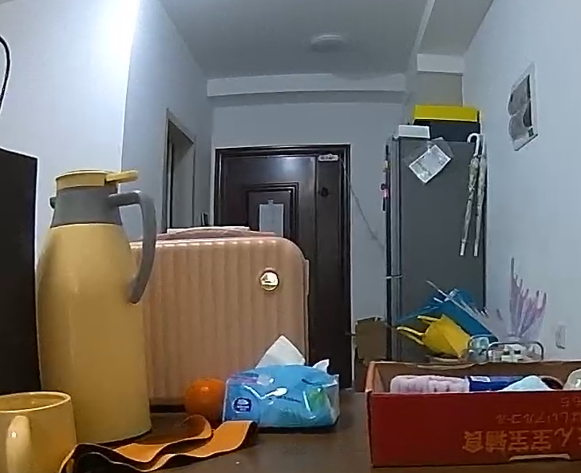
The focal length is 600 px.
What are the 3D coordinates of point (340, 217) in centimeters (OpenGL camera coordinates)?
(43.2, 16.5, -523.5)

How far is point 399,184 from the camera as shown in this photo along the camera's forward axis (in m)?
3.440

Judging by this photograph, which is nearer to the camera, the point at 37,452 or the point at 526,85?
the point at 37,452

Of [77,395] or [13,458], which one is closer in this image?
[13,458]

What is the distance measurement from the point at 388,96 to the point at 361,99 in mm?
241

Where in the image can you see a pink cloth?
(428,383)

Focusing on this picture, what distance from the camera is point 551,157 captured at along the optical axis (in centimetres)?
224.0

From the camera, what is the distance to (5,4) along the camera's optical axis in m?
3.261

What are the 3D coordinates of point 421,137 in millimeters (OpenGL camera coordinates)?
(751, 596, -3449)

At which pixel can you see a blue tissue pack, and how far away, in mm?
(282, 395), 675 mm

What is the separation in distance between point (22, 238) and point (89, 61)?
112.28 inches

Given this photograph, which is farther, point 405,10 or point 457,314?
point 405,10

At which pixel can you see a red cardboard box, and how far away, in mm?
(528, 442), 493 mm

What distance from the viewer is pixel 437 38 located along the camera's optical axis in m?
3.801

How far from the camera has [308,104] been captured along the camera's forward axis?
17.447 feet

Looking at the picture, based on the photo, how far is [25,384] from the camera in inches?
23.48

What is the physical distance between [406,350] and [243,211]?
7.945 feet

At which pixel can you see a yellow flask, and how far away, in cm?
(93, 310), 64.1 cm

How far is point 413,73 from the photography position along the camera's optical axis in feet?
14.104

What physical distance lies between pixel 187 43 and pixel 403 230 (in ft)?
7.389

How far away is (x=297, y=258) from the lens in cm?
82.7
